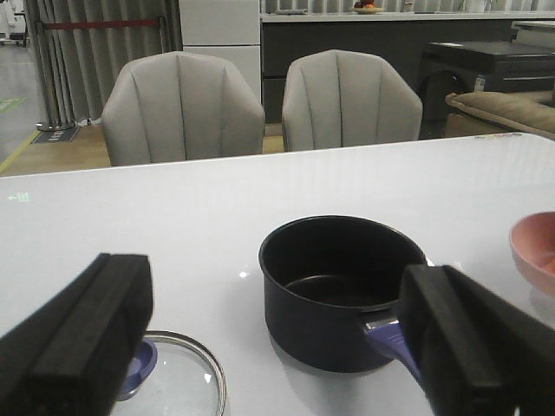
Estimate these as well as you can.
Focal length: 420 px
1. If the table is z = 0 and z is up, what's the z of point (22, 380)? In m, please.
about 0.278m
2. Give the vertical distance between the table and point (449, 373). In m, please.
about 0.268m
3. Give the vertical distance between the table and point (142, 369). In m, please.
about 0.054m
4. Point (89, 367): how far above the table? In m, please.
about 0.276m
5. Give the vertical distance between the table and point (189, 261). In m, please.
about 0.000m
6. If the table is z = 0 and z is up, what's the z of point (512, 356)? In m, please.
about 0.276m
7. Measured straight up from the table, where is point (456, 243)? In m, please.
about 0.000m
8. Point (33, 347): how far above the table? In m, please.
about 0.279m
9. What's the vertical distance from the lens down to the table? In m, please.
about 0.334m
